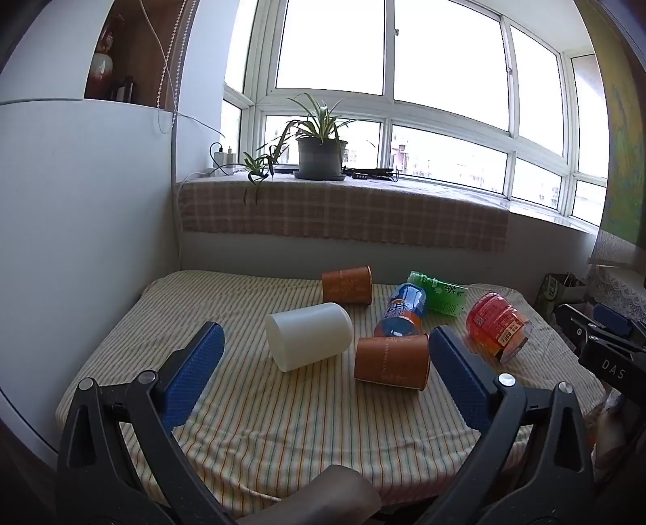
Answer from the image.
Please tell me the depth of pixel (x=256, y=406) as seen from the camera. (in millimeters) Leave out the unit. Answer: 228
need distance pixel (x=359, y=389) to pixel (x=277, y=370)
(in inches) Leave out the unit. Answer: 4.1
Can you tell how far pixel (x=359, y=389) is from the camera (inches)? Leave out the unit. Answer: 10.4
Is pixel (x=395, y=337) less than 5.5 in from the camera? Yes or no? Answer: No.
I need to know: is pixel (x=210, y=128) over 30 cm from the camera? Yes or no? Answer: Yes.
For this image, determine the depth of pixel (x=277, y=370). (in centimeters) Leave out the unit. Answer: 28.4
